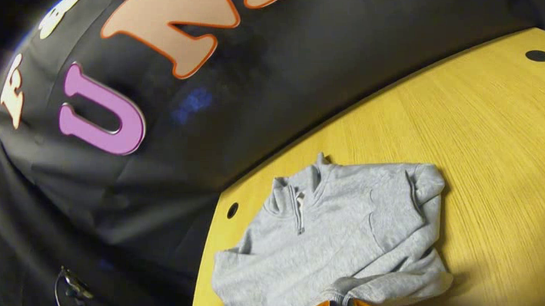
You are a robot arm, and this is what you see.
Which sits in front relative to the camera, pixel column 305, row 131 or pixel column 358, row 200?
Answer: pixel column 358, row 200
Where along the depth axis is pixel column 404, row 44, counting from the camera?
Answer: 38.7 centimeters
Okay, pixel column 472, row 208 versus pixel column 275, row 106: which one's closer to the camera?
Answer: pixel column 472, row 208
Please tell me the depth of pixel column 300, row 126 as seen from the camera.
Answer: 59.5 centimeters
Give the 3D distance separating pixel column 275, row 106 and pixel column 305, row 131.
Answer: 12.9 centimeters
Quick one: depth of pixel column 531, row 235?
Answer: 12.8 centimeters
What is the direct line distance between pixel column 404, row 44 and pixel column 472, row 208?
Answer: 36.6 centimeters
